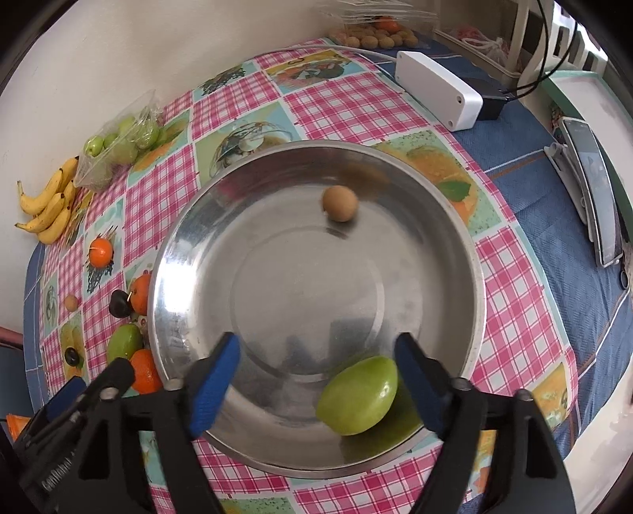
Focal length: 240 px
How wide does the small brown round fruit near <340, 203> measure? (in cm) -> 2.7cm.
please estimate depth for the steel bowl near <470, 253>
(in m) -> 0.124m.
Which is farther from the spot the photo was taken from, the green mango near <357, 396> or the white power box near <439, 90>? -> The white power box.
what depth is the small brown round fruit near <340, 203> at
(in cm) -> 16.5cm.
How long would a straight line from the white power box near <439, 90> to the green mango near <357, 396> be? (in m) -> 0.269m.
